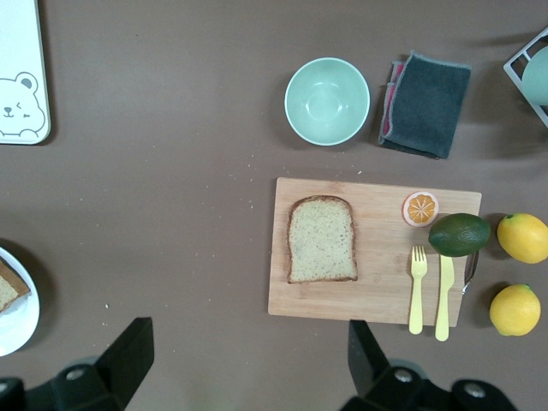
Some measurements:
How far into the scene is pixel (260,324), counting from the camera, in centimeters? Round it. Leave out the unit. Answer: 59
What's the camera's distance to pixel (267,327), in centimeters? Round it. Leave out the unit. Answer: 59
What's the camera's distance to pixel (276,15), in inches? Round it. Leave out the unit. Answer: 19
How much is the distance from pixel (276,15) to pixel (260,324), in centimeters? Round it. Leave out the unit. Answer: 51
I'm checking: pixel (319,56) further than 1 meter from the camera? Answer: No.
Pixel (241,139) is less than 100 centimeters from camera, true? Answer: Yes.
